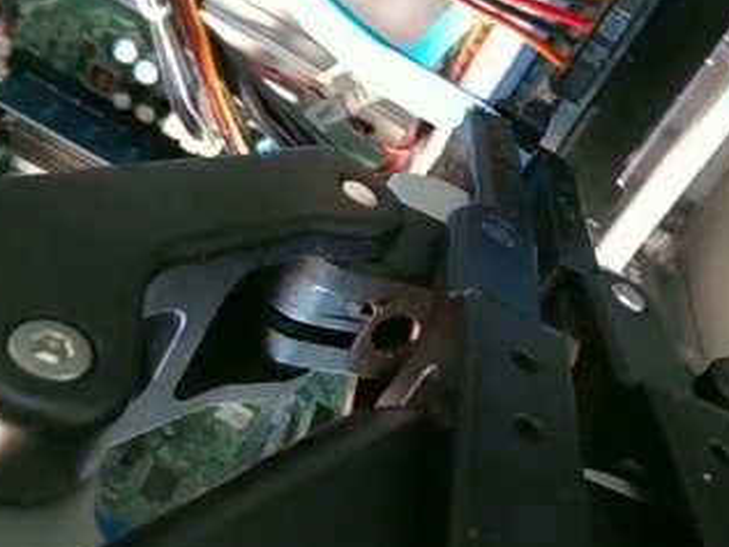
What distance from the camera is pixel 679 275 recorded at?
0.30 metres

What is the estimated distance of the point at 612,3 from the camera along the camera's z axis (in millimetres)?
143

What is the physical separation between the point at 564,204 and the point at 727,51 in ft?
0.15

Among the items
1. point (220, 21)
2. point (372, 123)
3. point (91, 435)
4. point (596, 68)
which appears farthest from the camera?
point (220, 21)

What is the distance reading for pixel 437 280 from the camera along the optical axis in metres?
0.11

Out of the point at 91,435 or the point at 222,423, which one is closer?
the point at 91,435

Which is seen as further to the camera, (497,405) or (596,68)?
(596,68)

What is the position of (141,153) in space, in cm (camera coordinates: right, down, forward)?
(-7.6, -4.1, 32.0)

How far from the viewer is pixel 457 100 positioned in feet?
0.56

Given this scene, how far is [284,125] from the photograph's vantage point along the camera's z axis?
10.52 inches

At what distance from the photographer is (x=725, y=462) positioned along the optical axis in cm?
9.1

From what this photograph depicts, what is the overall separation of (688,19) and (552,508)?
10.6 cm

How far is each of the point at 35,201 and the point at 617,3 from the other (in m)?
0.10

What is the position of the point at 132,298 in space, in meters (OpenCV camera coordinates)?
(-0.020, 0.002, 0.082)

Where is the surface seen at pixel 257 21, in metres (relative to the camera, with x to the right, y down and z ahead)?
(-0.037, -0.089, 0.323)

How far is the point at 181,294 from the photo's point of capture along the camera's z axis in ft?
0.30

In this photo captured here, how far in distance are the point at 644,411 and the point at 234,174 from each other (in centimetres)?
5.2

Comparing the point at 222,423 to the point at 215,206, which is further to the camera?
the point at 222,423

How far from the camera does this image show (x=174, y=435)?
0.40 meters

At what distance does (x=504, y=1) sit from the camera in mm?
151

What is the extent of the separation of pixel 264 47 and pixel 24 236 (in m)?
0.25

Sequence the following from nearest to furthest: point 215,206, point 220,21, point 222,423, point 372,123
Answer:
point 215,206 < point 372,123 < point 220,21 < point 222,423
